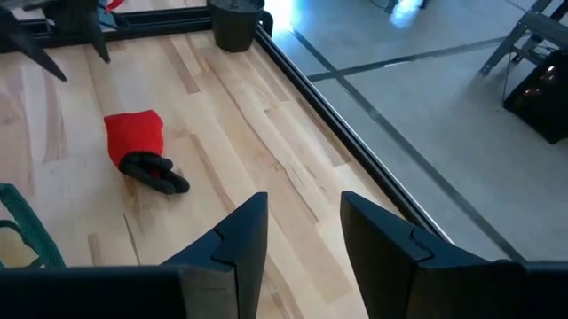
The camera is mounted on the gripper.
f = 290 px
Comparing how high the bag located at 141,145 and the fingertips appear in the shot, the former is higher.
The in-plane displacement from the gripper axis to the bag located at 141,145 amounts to 19.5 centimetres to the left and 6.2 centimetres down.
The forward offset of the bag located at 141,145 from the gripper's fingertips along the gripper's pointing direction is 26.2 centimetres.
